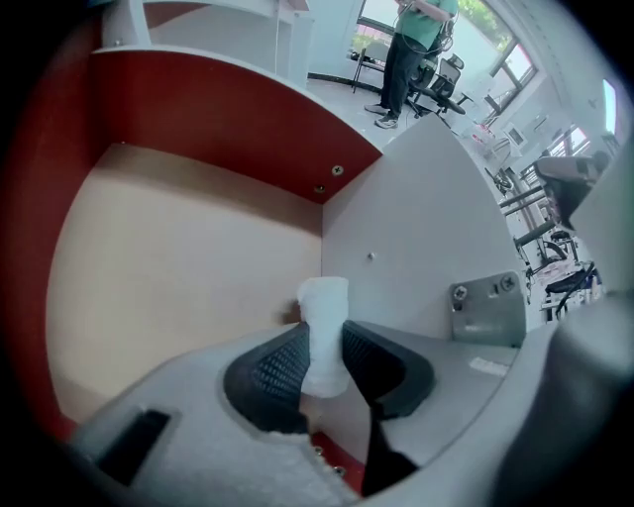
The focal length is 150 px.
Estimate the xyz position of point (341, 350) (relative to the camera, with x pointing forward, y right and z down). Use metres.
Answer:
(0.096, 0.014, 0.073)

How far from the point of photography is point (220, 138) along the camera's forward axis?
0.380 ft

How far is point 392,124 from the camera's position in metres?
1.078

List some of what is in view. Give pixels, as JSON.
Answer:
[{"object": "red side wall", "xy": [217, 110]}, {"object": "metal bracket", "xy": [486, 309]}, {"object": "tan drawer floor", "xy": [169, 267]}]

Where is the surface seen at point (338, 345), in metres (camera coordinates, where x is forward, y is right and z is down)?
(0.095, 0.012, 0.068)

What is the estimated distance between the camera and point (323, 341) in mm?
95

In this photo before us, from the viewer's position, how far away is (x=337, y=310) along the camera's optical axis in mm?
100

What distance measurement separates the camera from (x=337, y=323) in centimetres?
9.8

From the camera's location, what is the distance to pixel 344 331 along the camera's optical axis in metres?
0.098

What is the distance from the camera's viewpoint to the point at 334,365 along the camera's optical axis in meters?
0.092

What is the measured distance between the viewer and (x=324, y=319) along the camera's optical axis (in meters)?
0.097
